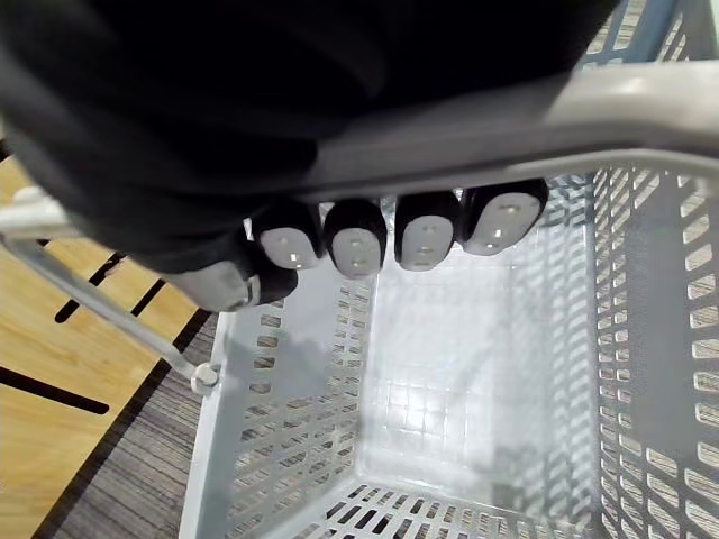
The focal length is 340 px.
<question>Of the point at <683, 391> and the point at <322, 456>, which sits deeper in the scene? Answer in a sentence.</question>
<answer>As for the point at <683, 391> and the point at <322, 456>, the farther away is the point at <322, 456>.</answer>
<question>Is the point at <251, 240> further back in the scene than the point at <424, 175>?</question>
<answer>yes</answer>
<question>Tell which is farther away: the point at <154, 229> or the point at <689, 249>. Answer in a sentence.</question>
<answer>Between the point at <154, 229> and the point at <689, 249>, the more distant from the lens is the point at <689, 249>.</answer>
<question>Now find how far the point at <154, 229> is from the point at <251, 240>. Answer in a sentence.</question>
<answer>Measured in 3D, the distance from the point at <251, 240> to the point at <154, 229> is 3.1 centimetres.</answer>
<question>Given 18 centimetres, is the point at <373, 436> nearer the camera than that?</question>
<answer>no</answer>
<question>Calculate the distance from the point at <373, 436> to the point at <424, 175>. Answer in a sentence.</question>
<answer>The Euclidean distance from the point at <373, 436> to the point at <424, 175> measures 30.8 centimetres.</answer>
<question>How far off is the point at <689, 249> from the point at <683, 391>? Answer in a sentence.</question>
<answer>The distance from the point at <683, 391> to the point at <689, 249> is 6.7 centimetres.</answer>
